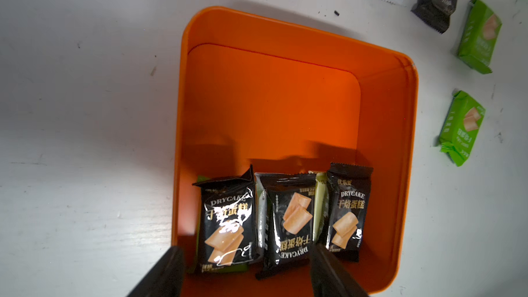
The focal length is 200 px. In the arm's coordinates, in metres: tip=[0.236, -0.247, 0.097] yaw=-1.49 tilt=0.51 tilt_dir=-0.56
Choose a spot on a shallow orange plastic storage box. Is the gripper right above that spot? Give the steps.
Shallow orange plastic storage box: pixel (296, 98)
Spot straight below the gripper: (226, 210)
Gap right in the image ≈ 0.077 m
Gap up in the image ≈ 0.085 m
Image right, in the arm's axes = (cos(yaw), sin(yaw)) = (cos(-1.49), sin(-1.49)) = (0.081, -0.997)
Image up, in the arm's axes = (-sin(yaw), cos(yaw)) = (0.997, 0.081)
Move = gap right × image right + gap up × image up = 0.077 × (0.081, -0.997) + 0.085 × (0.997, 0.081) = (0.091, -0.070) m
Goal = tip + move = (0.236, -0.247) + (0.091, -0.070) = (0.327, -0.317) m
Length of the move = √(0.091² + (-0.070)²) = 0.115 m
Lined up (within 0.02 m)? 0.115 ≥ 0.02, so no
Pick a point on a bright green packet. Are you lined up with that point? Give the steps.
Bright green packet: pixel (466, 116)
Spot straight below the gripper: (226, 210)
Gap right in the image ≈ 0.314 m
Gap up in the image ≈ 0.072 m
Image right, in the arm's axes = (cos(yaw), sin(yaw)) = (cos(-1.49), sin(-1.49)) = (0.081, -0.997)
Image up, in the arm's axes = (-sin(yaw), cos(yaw)) = (0.997, 0.081)
Move = gap right × image right + gap up × image up = 0.314 × (0.081, -0.997) + 0.072 × (0.997, 0.081) = (0.097, -0.307) m
Goal = tip + move = (0.236, -0.247) + (0.097, -0.307) = (0.333, -0.554) m
Length of the move = √(0.097² + (-0.307)²) = 0.322 m
Lined up (within 0.02 m)? 0.322 ≥ 0.02, so no
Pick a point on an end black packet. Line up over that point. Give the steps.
End black packet: pixel (435, 8)
Spot straight below the gripper: (226, 210)
Gap right in the image ≈ 0.247 m
Gap up in the image ≈ 0.185 m
Image right, in the arm's axes = (cos(yaw), sin(yaw)) = (cos(-1.49), sin(-1.49)) = (0.081, -0.997)
Image up, in the arm's axes = (-sin(yaw), cos(yaw)) = (0.997, 0.081)
Move = gap right × image right + gap up × image up = 0.247 × (0.081, -0.997) + 0.185 × (0.997, 0.081) = (0.204, -0.231) m
Goal = tip + move = (0.236, -0.247) + (0.204, -0.231) = (0.440, -0.478) m
Length of the move = √(0.204² + (-0.231)²) = 0.308 m
Lined up already (within 0.02 m)? 0.308 ≥ 0.02, so no
